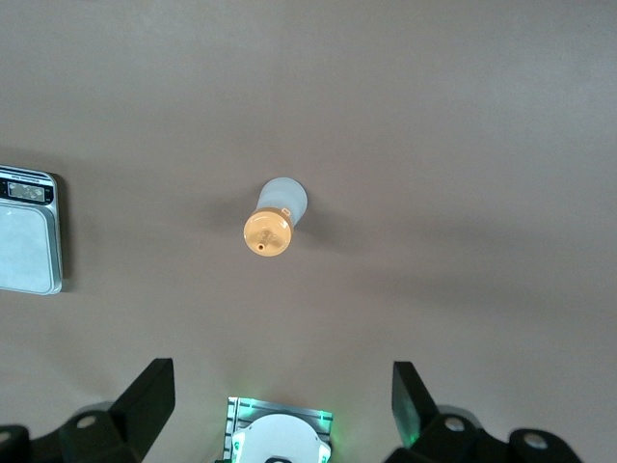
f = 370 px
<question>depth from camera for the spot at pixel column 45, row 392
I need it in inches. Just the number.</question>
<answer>27.7</answer>
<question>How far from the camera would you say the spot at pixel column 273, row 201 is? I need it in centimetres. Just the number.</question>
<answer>45.6</answer>
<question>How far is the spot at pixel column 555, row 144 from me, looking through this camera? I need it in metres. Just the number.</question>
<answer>0.514</answer>
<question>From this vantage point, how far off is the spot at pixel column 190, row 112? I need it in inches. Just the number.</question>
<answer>20.7</answer>
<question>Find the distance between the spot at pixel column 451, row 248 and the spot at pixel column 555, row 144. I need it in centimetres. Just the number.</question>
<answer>20.1</answer>
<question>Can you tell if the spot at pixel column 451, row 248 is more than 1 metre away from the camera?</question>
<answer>No.</answer>
